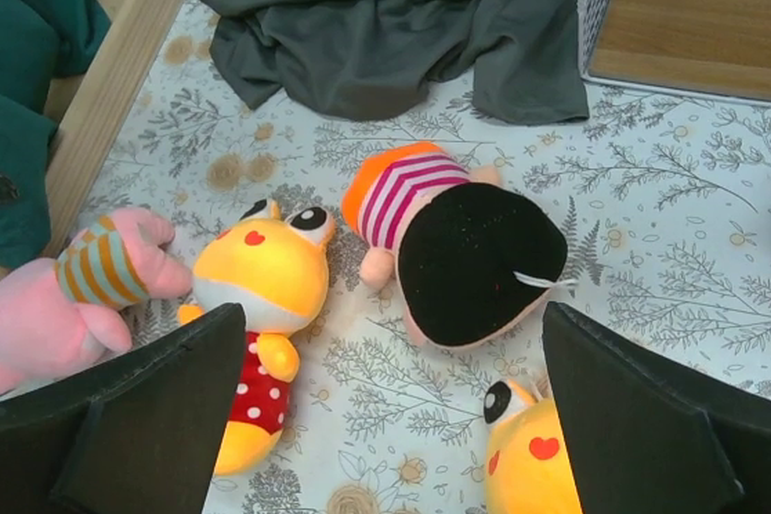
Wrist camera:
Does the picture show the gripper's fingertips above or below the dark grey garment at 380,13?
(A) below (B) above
(A) below
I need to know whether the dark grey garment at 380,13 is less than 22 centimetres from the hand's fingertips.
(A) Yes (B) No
(B) No
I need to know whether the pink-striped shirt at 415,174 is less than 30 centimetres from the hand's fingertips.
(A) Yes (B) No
(A) Yes
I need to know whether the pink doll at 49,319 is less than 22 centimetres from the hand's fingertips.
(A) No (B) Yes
(A) No
